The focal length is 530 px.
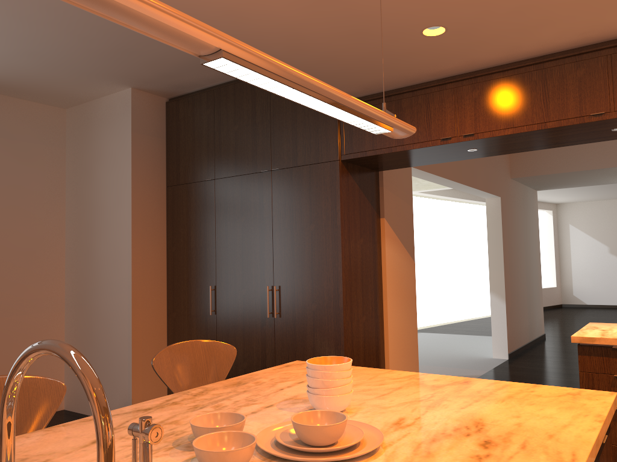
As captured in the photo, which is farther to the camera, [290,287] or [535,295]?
[535,295]

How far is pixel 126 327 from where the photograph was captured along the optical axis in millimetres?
4733

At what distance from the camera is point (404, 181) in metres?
4.84

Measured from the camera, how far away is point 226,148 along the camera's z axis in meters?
4.66

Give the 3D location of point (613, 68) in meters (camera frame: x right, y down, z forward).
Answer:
(1.72, -0.92, 3.01)

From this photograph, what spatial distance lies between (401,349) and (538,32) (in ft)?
8.99

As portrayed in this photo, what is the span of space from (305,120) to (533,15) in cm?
190

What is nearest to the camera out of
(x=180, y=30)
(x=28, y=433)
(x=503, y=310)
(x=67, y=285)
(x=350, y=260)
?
(x=180, y=30)

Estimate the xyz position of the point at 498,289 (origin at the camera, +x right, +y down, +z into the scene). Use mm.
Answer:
(2656, 812, 7465)

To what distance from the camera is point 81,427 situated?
148 cm

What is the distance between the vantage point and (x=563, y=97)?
3151 mm

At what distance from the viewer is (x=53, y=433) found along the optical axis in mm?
1430

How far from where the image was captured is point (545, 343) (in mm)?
8659

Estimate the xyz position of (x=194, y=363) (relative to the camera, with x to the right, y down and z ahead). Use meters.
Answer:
(-0.47, 0.55, 2.21)

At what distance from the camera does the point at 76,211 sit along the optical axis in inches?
206

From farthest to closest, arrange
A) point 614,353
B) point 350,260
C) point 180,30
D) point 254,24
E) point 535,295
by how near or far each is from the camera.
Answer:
point 535,295 > point 350,260 > point 614,353 > point 254,24 > point 180,30

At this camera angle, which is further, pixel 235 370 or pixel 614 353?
pixel 235 370

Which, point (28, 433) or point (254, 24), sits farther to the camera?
point (254, 24)

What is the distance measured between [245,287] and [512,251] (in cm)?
490

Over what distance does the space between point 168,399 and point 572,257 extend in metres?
15.8

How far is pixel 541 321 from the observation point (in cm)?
919

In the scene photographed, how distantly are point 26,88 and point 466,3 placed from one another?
397cm

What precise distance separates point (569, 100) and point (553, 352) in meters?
5.69
